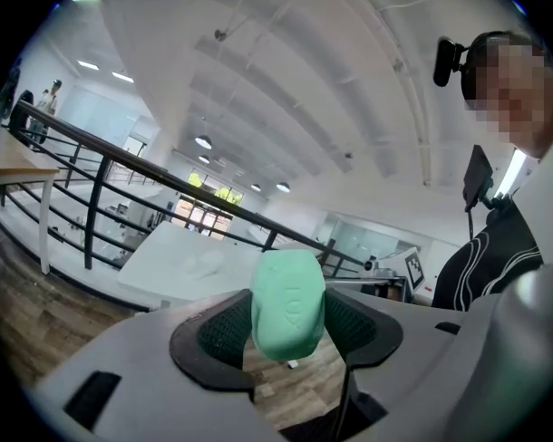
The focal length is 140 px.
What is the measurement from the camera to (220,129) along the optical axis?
447.1 cm

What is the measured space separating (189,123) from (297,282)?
682.5cm

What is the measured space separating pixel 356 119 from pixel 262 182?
18.649 feet

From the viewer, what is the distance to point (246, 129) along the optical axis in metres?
4.21

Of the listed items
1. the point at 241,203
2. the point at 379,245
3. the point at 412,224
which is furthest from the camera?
the point at 241,203

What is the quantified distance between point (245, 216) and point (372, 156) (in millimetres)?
3462

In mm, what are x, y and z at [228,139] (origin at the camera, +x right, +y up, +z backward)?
(-1945, 3314, -4974)

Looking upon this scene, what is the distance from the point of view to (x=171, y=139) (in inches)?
178.87

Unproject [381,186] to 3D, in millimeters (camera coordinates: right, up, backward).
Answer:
(2971, 1020, -3258)

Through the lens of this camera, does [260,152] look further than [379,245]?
Yes

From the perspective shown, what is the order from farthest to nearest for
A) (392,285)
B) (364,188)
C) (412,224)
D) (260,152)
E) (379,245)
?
(260,152), (379,245), (364,188), (412,224), (392,285)

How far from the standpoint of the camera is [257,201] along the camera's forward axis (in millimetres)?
7590

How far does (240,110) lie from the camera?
3421 mm

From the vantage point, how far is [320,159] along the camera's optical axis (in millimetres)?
4496

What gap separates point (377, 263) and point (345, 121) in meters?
3.49

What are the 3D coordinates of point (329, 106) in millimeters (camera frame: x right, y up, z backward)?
(1095, 2467, -2317)

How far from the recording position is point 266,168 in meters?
6.34

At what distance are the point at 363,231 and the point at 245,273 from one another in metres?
5.64

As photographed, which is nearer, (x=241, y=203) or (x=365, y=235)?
(x=365, y=235)

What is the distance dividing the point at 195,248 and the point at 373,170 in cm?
469.1

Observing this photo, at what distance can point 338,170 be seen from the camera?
4.57 meters

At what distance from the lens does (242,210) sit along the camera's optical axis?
1022 mm

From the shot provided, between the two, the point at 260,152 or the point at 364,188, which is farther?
the point at 260,152
